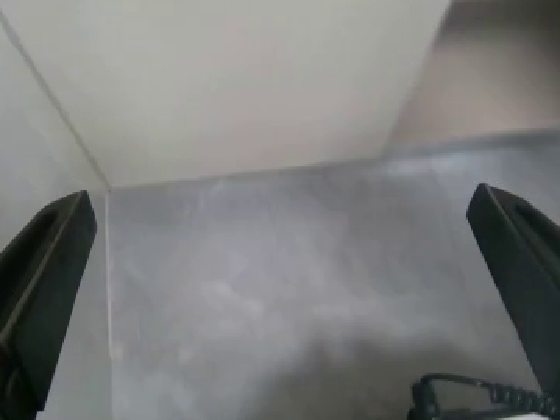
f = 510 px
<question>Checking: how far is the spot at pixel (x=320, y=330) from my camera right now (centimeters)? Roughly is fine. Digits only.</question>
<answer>76</answer>
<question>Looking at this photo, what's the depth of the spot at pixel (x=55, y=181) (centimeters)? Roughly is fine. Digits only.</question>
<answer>56</answer>
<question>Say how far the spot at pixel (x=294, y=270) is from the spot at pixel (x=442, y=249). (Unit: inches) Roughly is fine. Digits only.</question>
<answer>9</answer>
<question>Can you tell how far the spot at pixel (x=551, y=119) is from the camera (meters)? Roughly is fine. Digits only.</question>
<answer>0.77</answer>
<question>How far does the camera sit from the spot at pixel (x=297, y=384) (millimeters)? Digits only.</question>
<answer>730</answer>
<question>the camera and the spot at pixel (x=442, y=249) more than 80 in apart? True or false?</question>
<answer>False.</answer>
